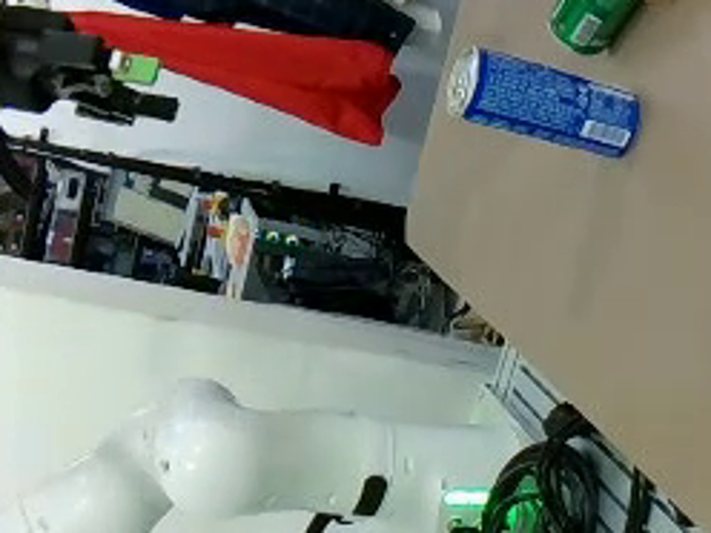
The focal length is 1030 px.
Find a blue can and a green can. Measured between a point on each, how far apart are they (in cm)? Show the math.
Blue can: pixel (506, 93), depth ≈ 69.7 cm
Green can: pixel (600, 1), depth ≈ 73.4 cm
Difference in the image plane ≈ 10.7 cm
Depth difference = 73.4 - 69.7 = 3.7 cm
Straight-line distance = √(difference in the image plane² + depth difference²) = √(10.7² + 3.7²) = 11.3 cm
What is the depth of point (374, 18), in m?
2.148
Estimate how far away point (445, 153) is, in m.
1.127
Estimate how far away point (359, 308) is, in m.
4.070
